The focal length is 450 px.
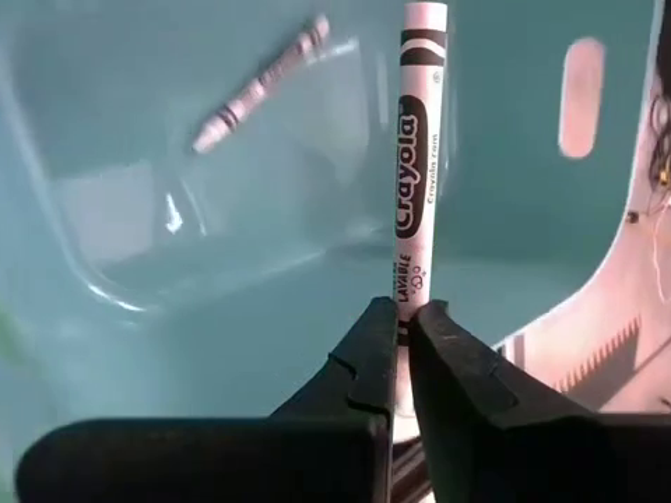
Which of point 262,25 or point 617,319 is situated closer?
point 262,25

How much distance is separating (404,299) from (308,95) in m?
0.177

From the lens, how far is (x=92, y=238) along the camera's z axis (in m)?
0.214

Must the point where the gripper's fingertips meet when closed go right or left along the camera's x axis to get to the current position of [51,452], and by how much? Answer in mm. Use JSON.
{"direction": "left", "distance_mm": 39}

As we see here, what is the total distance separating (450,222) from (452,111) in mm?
73

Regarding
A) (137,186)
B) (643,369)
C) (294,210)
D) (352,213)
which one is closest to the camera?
(137,186)

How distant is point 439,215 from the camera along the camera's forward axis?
304 millimetres

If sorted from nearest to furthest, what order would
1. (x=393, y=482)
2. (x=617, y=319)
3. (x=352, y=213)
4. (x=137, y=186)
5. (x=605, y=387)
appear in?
(x=137, y=186) < (x=352, y=213) < (x=393, y=482) < (x=617, y=319) < (x=605, y=387)

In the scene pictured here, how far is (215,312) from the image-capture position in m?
0.238

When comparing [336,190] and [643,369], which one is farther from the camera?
[643,369]

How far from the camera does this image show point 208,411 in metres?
0.182

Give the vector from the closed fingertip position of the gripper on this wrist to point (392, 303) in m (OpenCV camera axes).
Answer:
(-0.006, -0.006, -0.007)

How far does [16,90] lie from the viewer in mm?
184

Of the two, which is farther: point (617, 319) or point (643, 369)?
point (643, 369)

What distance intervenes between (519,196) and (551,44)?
0.086 metres

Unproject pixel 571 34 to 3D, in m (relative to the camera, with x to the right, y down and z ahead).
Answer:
(0.120, -0.111, 0.222)

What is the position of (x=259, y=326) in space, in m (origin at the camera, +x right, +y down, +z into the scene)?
(-0.037, 0.037, 0.229)

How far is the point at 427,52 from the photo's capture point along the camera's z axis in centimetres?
8.6

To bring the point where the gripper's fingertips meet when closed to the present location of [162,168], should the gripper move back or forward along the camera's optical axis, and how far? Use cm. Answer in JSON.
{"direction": "forward", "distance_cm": 11.1}

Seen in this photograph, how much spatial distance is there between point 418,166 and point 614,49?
0.622 ft

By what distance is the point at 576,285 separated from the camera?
23.8 centimetres

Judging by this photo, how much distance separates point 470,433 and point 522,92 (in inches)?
9.45

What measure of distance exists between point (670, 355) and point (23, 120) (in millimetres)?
4156

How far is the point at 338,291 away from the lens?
0.824ft

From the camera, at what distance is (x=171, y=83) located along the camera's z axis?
210 mm

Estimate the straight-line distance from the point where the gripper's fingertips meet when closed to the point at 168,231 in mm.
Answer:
159

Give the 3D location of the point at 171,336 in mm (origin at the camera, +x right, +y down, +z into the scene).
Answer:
(-79, 41, 226)
